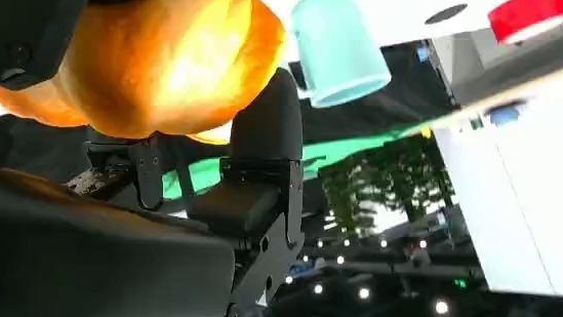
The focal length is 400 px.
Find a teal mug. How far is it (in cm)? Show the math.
Pixel: (336, 46)
Edge pixels: (299, 60), (370, 32)
Span in the image = sqrt((370 - 299)**2 + (60 - 32)**2) = 76 px
Actual span ~ 6.8 cm
Distance from the camera = focal length * actual span / span in the image = 400 * 6.8 / 76 = 35.8 cm
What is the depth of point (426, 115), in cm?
101.1
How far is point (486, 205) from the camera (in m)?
2.358
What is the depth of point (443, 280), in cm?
410.9
